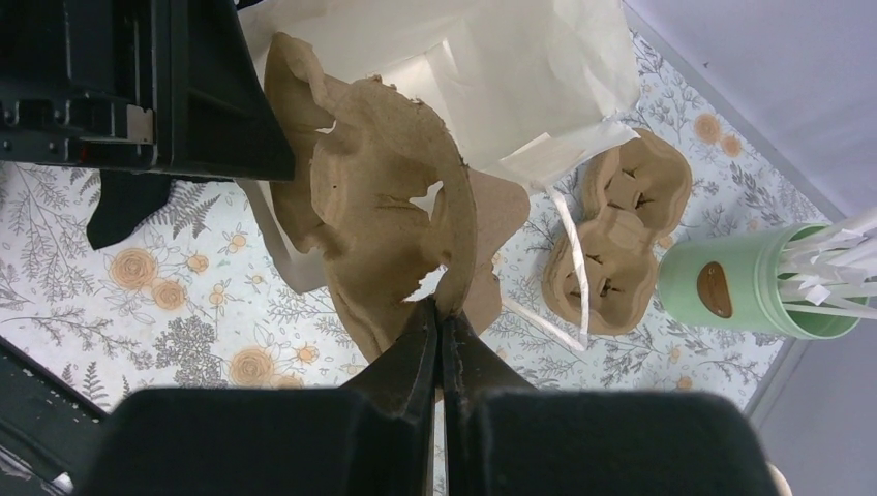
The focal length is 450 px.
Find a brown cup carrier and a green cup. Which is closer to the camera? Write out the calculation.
Brown cup carrier: at (637, 176), depth ~ 50.6 cm
Green cup: at (717, 273), depth ~ 44.9 cm
Comparison: 44.9 < 50.6
Answer: green cup
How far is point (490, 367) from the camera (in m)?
0.088
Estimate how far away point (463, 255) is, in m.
0.123
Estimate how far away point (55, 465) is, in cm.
40.0
